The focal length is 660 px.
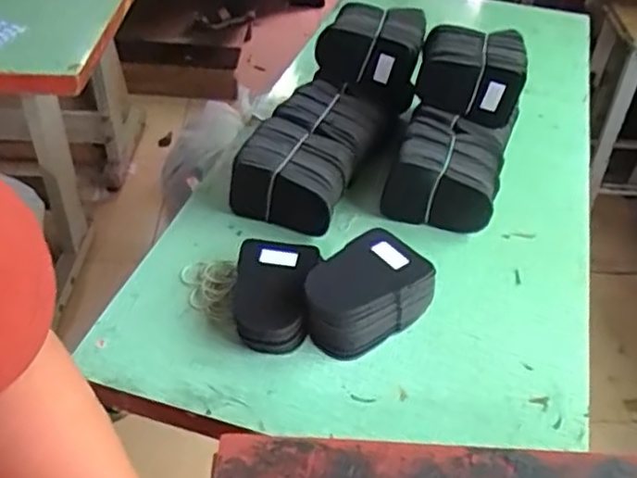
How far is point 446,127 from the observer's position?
89.4cm

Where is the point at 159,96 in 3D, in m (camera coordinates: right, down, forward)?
(-0.576, -0.516, 2.397)

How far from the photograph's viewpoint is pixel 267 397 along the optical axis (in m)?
0.667

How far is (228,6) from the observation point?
2632mm

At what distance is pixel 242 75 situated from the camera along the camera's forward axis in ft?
8.603

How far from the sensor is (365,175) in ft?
3.380

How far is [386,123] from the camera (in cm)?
96.9

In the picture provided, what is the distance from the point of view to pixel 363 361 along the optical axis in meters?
0.702

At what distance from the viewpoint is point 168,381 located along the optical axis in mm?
668

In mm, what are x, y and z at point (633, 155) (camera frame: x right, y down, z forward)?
(978, -260, 2050)

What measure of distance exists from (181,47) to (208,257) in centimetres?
183.0

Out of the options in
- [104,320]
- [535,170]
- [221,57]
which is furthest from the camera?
[221,57]

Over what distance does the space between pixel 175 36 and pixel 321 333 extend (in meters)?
1.904

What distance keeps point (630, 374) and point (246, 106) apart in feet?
4.172

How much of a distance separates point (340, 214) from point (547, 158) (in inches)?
15.28

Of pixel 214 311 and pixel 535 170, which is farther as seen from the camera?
pixel 535 170

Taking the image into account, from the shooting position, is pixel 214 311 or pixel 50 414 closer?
pixel 50 414

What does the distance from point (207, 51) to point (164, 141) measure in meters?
0.424

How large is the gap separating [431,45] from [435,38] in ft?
0.035

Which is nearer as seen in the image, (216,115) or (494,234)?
(494,234)

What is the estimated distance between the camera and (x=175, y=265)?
0.790m

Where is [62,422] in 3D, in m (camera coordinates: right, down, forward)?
(-0.150, 0.108, 0.388)

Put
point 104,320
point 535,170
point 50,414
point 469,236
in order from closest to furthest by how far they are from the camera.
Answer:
1. point 50,414
2. point 104,320
3. point 469,236
4. point 535,170
